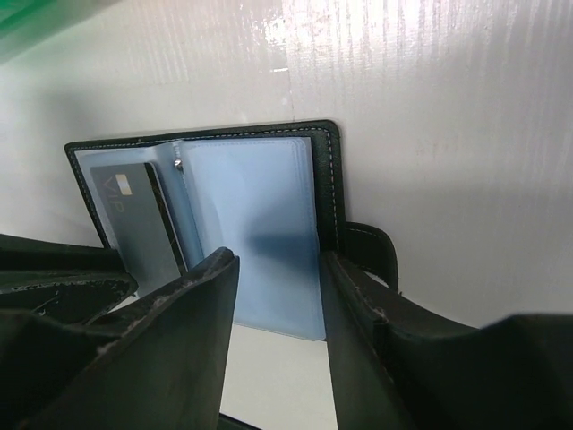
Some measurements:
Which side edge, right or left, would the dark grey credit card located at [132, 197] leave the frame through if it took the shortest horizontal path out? left
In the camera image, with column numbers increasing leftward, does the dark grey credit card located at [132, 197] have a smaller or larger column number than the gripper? larger
